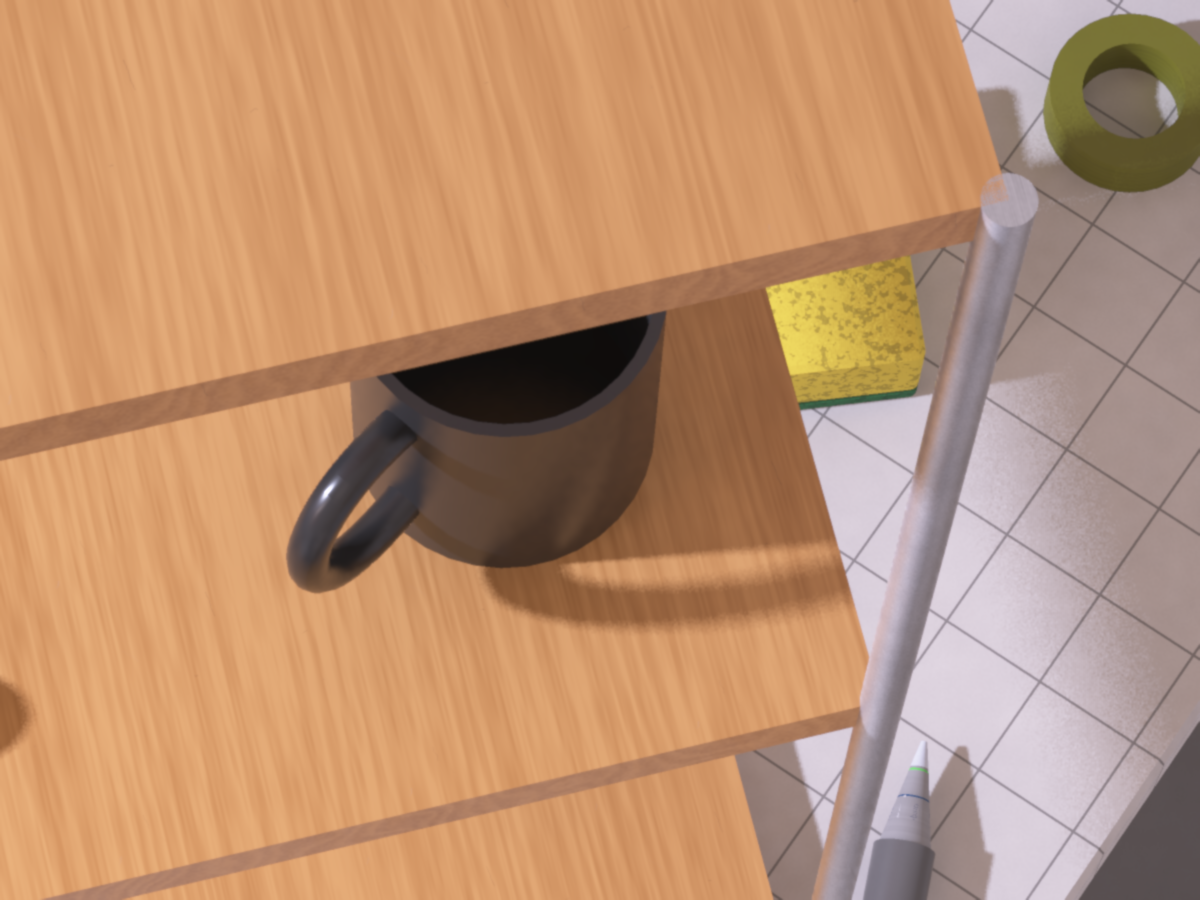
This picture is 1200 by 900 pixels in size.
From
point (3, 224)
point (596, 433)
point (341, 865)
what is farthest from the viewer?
point (341, 865)

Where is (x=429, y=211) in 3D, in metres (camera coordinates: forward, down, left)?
(0.931, -0.043, 0.030)

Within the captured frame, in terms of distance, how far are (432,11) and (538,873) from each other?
0.617 metres

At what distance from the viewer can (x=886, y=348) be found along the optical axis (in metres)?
1.565

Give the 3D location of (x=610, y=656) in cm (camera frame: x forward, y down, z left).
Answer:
(122.7, 4.9, -0.2)

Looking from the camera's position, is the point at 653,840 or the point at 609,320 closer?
the point at 609,320

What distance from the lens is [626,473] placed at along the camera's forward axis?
1.212 metres

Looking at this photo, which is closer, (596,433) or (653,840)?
(596,433)

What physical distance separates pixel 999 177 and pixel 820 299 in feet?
2.079

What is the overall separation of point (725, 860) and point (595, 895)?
0.040m

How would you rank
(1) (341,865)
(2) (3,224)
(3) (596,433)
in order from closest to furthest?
(2) (3,224), (3) (596,433), (1) (341,865)

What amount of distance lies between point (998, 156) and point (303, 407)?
43.4 cm

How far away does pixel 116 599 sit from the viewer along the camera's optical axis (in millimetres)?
1229

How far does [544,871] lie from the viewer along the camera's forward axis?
1527mm

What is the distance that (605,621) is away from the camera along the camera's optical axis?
1230 millimetres

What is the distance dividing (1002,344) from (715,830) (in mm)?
184

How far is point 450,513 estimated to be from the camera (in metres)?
1.203

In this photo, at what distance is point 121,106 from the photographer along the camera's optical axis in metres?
0.937

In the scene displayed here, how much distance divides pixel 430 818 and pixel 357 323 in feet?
1.043

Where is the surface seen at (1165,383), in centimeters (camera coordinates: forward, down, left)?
(160.1, -2.0, -17.4)

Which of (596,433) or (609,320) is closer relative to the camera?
(609,320)

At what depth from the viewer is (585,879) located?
1527mm

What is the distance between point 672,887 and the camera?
1527 mm
